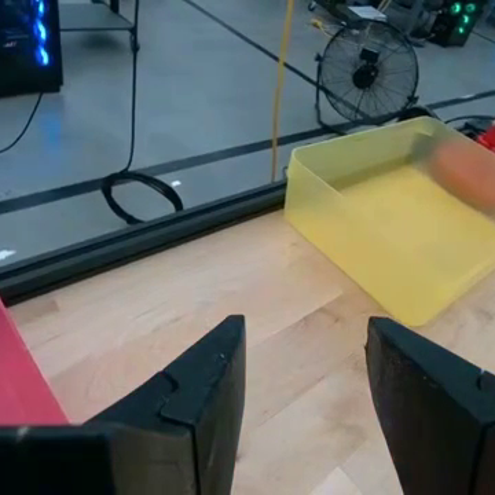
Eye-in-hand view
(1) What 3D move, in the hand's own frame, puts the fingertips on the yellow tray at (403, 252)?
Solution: right 9.7 cm; down 6.0 cm; forward 22.2 cm
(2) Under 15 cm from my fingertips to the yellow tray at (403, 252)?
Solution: no
